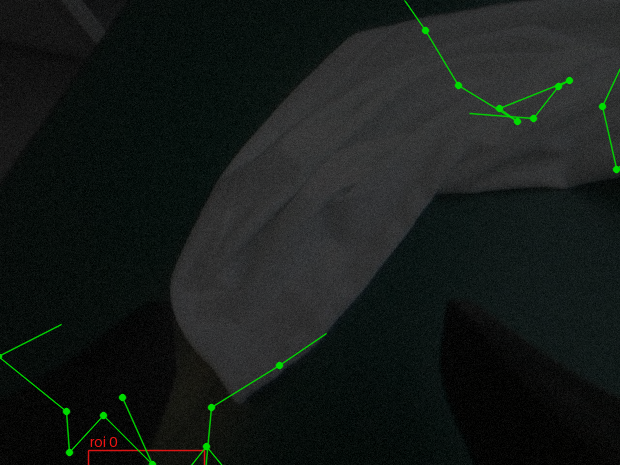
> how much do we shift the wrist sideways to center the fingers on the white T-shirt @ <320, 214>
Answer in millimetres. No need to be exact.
6 millimeters to the right
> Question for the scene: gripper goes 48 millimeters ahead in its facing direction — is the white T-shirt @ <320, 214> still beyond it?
yep
